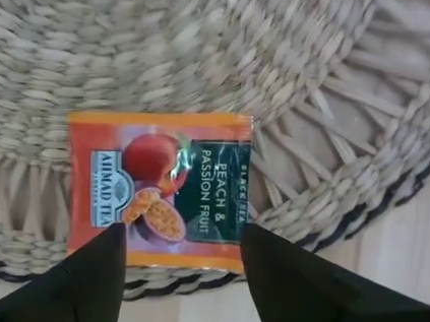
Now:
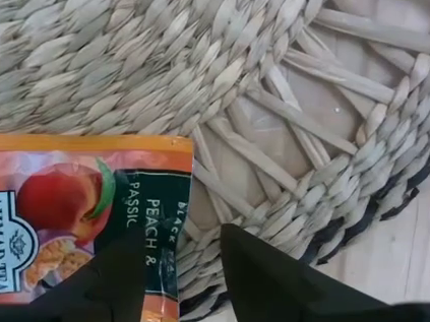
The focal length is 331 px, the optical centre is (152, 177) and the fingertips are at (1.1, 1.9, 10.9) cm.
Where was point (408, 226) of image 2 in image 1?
[414, 211]
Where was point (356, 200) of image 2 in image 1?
[375, 190]
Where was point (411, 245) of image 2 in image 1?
[414, 227]
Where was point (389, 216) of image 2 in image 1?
[402, 203]
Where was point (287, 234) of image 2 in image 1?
[323, 215]
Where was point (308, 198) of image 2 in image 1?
[340, 187]
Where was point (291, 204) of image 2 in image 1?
[327, 192]
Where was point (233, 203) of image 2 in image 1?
[283, 187]
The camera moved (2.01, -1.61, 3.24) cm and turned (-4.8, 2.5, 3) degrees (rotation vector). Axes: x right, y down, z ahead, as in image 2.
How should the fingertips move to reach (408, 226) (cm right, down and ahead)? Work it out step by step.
Same point in image 1: (414, 211)
Lens distortion: small
Corrected for the turn = (414, 211) rotated by (4.8, -2.5, -3) degrees = (391, 170)
Shift in y = 170 - 226 = -56 px
Pixels from centre = 170 - 177 = -7 px
Depth = (focal length * move down - pixels from centre * move ahead) / shift = (331 * (-1.61) - (-7) * 3.24) / (-56) = (-532.91 - (-22.68)) / (-56) = -510.23 / (-56) = 9.1 cm
Right of the camera = (x - centre x) * depth / focal length = (408 - 152) * 9.1 / 331 = 7.0 cm
Down from the camera = (y - centre y) * depth / focal length = (226 - 177) * 9.1 / 331 = 1.3 cm
Offset = (right, down, depth) - fingertips = (7.0, 1.3, 9.1) - (1.1, 1.9, 10.9) = (5.9, -0.6, -1.8) cm
If I closed now, would that point be between the fingertips? no
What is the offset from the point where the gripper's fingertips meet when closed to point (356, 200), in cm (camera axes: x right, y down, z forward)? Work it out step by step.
Same point in image 1: (375, 190)
Lens distortion: small
Corrected for the turn = (375, 190) rotated by (4.8, -2.5, -3) degrees = (355, 151)
Shift in y = 151 - 200 = -49 px
Pixels from centre = 151 - 177 = -26 px
Depth = (focal length * move down - pixels from centre * move ahead) / shift = (331 * (-1.61) - (-26) * 3.24) / (-49) = (-532.91 - (-84.24)) / (-49) = -448.67 / (-49) = 9.2 cm
Right of the camera = (x - centre x) * depth / focal length = (356 - 152) * 9.2 / 331 = 5.7 cm
Down from the camera = (y - centre y) * depth / focal length = (200 - 177) * 9.2 / 331 = 0.6 cm
Offset = (right, down, depth) - fingertips = (5.7, 0.6, 9.2) - (1.1, 1.9, 10.9) = (4.6, -1.3, -1.7) cm
If I closed now, would that point be between the fingertips? maybe
